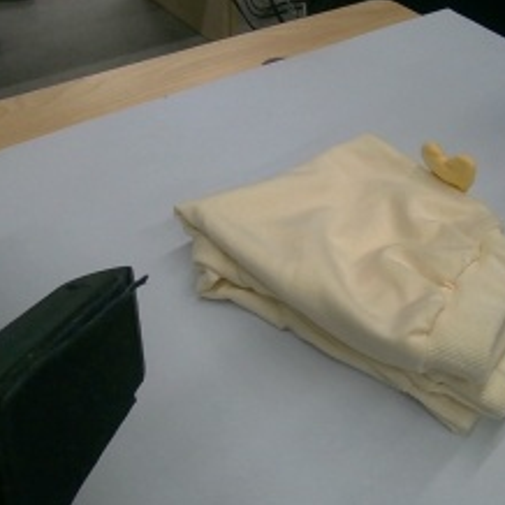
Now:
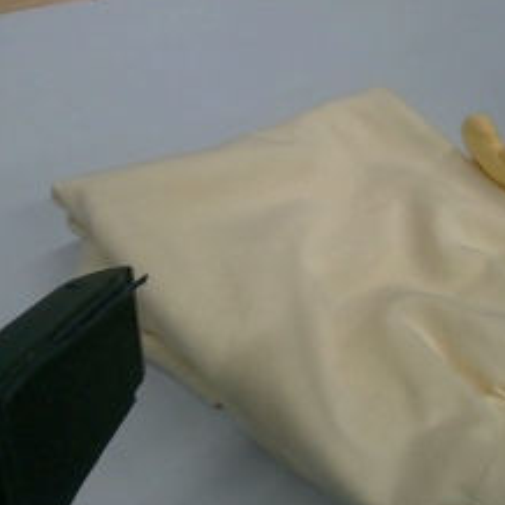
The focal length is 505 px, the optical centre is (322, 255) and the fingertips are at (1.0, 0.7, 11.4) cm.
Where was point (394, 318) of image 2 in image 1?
[386, 257]
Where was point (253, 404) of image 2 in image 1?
[311, 301]
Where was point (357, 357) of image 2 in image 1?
[367, 279]
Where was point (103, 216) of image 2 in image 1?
[210, 219]
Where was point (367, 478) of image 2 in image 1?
[376, 324]
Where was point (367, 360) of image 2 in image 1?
[372, 279]
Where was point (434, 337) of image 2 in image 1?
[409, 262]
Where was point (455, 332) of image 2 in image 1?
[421, 259]
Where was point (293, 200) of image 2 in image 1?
[318, 206]
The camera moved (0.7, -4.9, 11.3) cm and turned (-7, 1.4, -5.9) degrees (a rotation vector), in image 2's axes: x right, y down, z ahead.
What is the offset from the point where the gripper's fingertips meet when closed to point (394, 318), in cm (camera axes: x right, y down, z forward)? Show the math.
Match in image 1: (386, 257)
Lens distortion: small
Without the rotation = (386, 257) rotated by (7, -1.4, 5.9) degrees = (377, 201)
Shift in y = 201 - 318 = -117 px
Pixels from centre = 201 - 255 = -54 px
Depth = (focal length * move down - pixels from centre * move ahead) / shift = (505 * (-4.9) - (-54) * 11.3) / (-117) = (-2474.5 - (-610.2)) / (-117) = -1864.3 / (-117) = 15.9 cm
Right of the camera = (x - centre x) * depth / focal length = (394 - 322) * 15.9 / 505 = 2.3 cm
Down from the camera = (y - centre y) * depth / focal length = (318 - 255) * 15.9 / 505 = 2.0 cm
Offset = (right, down, depth) - fingertips = (2.3, 2.0, 15.9) - (1.0, 0.7, 11.4) = (1.3, 1.3, 4.5) cm
Between the fingers? no
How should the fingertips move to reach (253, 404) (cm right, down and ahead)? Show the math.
Match in image 1: (311, 301)
Lens distortion: small
Without the rotation = (311, 301) rotated by (7, -1.4, 5.9) degrees = (297, 237)
Shift in y = 237 - 404 = -167 px
Pixels from centre = 237 - 255 = -18 px
Depth = (focal length * move down - pixels from centre * move ahead) / shift = (505 * (-4.9) - (-18) * 11.3) / (-167) = (-2474.5 - (-203.4)) / (-167) = -2271.1 / (-167) = 13.6 cm
Right of the camera = (x - centre x) * depth / focal length = (253 - 322) * 13.6 / 505 = -1.9 cm
Down from the camera = (y - centre y) * depth / focal length = (404 - 255) * 13.6 / 505 = 4.0 cm
Offset = (right, down, depth) - fingertips = (-1.9, 4.0, 13.6) - (1.0, 0.7, 11.4) = (-2.9, 3.3, 2.2) cm
Between the fingers? no
